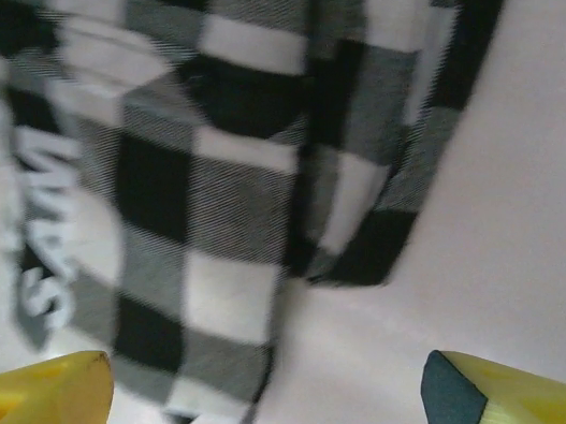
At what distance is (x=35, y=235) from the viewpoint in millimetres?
213

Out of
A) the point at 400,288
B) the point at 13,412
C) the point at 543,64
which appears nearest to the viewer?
the point at 13,412

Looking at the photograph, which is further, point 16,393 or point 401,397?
point 401,397

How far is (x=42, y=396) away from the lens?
0.066 meters

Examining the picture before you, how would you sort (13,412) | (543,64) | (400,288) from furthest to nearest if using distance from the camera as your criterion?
(400,288), (543,64), (13,412)

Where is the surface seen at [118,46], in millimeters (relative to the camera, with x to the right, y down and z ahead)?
(-59, -60, 150)

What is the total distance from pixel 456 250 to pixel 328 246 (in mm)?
49

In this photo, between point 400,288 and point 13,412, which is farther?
point 400,288

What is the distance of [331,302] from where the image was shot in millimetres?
193

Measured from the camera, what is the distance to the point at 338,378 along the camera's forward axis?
20.2cm

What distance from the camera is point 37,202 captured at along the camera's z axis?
0.665ft

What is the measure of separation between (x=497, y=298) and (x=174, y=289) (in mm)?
129

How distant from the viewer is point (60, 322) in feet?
0.707

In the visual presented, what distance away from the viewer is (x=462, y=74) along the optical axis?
13.8 centimetres

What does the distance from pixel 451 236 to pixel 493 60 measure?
2.49 inches

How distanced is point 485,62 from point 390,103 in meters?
0.033

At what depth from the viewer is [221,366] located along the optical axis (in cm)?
19.5

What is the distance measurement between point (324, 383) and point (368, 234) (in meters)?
0.089

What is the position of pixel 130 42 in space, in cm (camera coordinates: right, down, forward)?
(-5.4, -6.0, 14.8)

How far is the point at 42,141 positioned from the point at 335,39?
13.4 cm

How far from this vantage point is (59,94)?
6.62 inches

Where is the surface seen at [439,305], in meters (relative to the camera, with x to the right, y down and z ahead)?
(0.063, 0.038, 0.172)

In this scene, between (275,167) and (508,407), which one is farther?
(275,167)
